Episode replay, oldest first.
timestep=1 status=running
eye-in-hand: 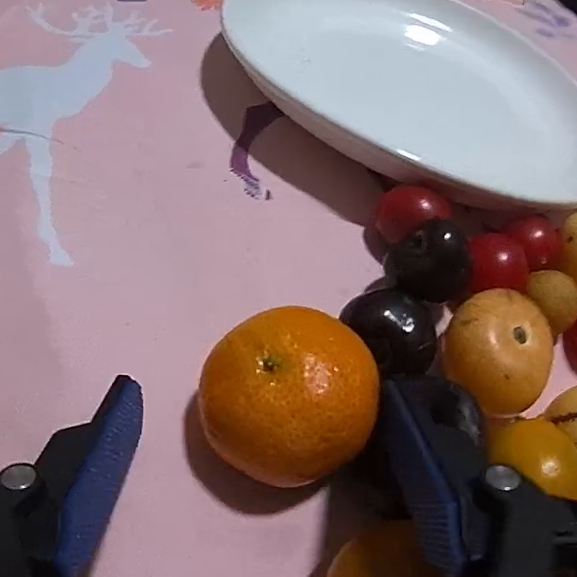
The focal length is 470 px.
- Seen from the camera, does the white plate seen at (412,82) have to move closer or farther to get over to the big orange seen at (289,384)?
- closer
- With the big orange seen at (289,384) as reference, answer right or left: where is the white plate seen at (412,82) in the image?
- right
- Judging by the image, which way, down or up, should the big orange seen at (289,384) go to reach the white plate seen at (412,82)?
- up
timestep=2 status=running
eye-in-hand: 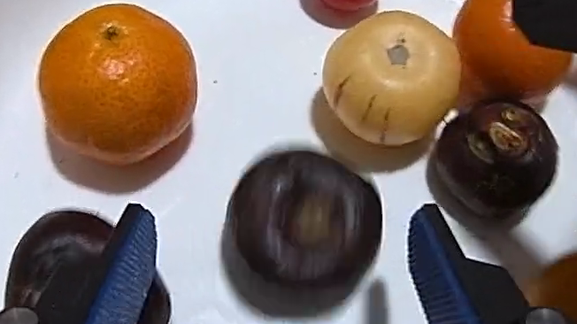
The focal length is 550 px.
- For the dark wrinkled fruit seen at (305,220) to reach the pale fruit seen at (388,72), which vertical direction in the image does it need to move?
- up
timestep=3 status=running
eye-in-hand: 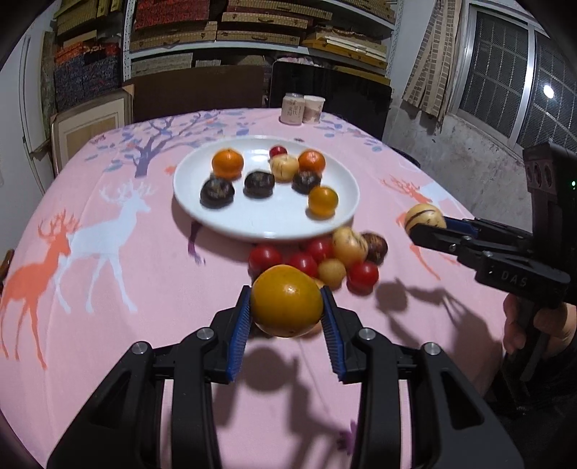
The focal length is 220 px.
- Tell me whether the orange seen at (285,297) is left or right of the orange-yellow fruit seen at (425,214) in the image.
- left
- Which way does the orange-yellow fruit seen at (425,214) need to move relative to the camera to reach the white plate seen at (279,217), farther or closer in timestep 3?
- farther
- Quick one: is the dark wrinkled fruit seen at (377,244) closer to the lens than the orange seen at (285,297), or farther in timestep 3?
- farther
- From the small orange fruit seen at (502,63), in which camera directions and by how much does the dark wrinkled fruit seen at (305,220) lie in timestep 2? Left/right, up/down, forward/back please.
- left: 66 millimetres / down: 41 millimetres / back: 33 millimetres
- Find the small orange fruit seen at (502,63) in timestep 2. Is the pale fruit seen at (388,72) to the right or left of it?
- left
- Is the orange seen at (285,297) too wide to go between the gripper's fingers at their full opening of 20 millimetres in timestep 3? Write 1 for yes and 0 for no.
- 1
